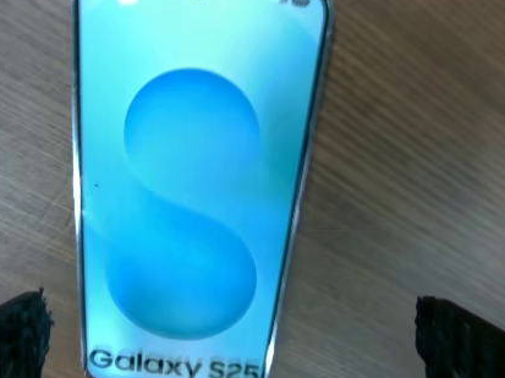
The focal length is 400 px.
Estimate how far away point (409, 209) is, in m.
0.137
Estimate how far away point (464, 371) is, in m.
0.081
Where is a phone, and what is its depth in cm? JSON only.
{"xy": [203, 40], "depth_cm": 11.2}
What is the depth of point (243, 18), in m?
0.110
